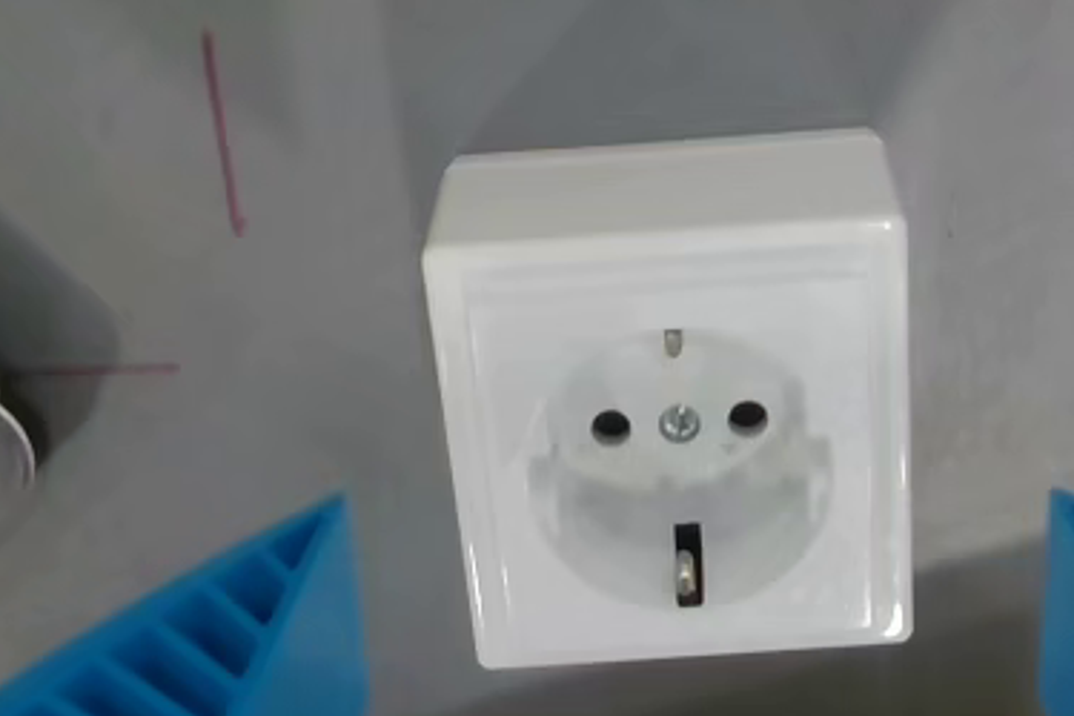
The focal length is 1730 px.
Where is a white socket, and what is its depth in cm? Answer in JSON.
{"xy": [668, 325], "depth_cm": 21.7}
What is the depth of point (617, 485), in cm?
24.3
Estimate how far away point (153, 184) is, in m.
0.258
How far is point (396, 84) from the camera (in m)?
0.252
